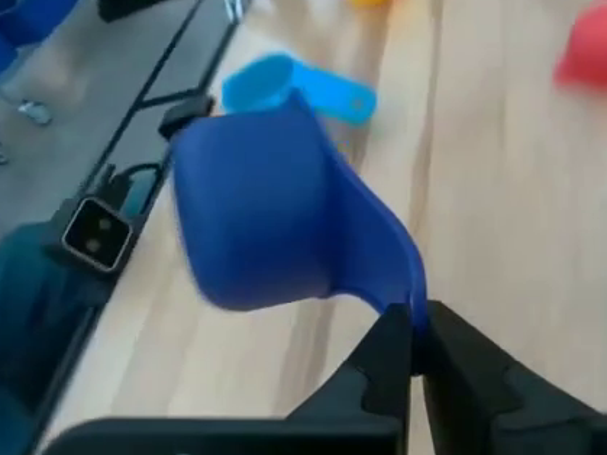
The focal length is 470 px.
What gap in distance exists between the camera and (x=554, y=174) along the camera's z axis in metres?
0.244

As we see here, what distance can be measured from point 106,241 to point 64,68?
3386 millimetres

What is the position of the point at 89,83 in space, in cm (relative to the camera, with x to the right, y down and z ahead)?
(-128.2, -87.0, 304.8)

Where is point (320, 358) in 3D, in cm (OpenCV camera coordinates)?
(1.0, 7.0, 24.9)

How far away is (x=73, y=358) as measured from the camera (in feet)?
1.128

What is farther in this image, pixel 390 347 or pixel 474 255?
pixel 474 255

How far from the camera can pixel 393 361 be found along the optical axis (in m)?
0.073

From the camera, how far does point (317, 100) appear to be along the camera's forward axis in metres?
0.333

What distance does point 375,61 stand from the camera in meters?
0.380

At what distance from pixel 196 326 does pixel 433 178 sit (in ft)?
0.573

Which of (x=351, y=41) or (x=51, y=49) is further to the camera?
(x=51, y=49)

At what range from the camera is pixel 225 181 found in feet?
0.476

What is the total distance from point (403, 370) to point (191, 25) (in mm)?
603

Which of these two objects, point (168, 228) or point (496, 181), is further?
point (168, 228)

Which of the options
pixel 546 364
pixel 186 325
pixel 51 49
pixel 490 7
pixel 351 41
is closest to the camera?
pixel 546 364

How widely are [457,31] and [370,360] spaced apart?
0.348 meters

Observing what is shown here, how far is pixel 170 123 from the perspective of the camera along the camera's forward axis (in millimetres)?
465

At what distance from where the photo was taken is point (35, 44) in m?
3.100

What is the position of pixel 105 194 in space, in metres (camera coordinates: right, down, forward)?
(-0.155, -0.025, 0.396)

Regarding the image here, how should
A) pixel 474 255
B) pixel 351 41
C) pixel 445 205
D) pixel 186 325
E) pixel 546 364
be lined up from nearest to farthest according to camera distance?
1. pixel 546 364
2. pixel 474 255
3. pixel 445 205
4. pixel 186 325
5. pixel 351 41

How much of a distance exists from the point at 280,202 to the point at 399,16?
32.3cm

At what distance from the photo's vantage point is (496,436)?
52 millimetres

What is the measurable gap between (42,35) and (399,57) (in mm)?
3337
